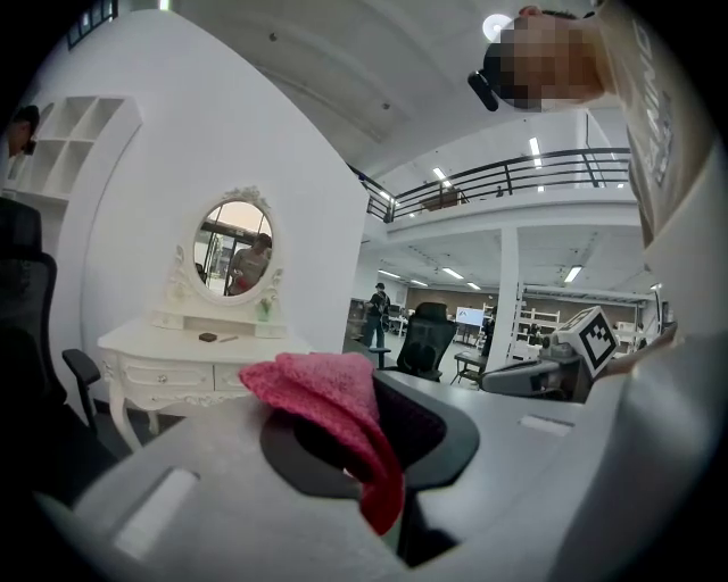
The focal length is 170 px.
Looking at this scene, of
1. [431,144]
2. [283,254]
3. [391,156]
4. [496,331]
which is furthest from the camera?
[391,156]

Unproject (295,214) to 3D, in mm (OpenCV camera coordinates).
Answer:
(-481, -508, 1111)

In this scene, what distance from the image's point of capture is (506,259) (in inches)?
76.83

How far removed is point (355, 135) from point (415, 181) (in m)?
2.43

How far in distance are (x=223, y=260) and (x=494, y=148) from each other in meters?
5.95

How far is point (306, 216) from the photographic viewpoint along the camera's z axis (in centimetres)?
116.5

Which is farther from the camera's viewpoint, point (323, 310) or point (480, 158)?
point (480, 158)

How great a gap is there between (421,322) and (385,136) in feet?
17.41

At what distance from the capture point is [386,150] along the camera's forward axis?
4.24 meters

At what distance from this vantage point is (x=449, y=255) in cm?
430.4

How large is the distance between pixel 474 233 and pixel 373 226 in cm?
207.0

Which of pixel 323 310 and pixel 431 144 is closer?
pixel 323 310

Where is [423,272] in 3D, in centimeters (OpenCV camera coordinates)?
(194.1, -44.4, 531.8)

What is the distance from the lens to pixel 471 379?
2.54m

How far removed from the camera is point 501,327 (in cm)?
188.9

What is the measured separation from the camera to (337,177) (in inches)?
51.29

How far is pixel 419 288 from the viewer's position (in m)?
5.81
